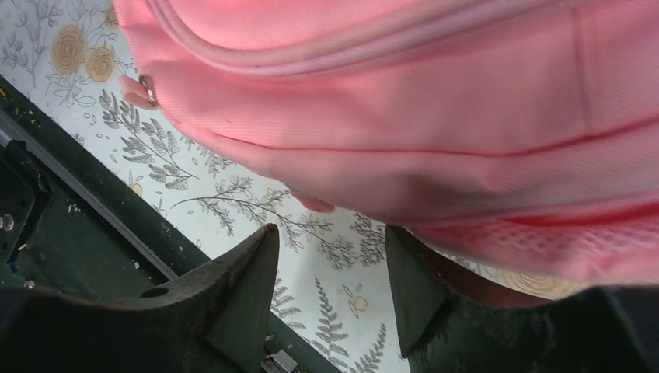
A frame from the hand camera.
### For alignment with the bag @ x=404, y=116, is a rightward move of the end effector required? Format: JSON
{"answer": true}

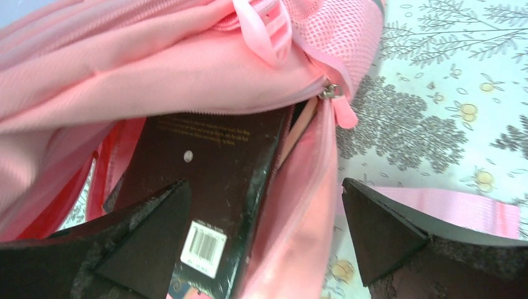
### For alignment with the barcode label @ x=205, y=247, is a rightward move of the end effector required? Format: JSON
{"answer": false}

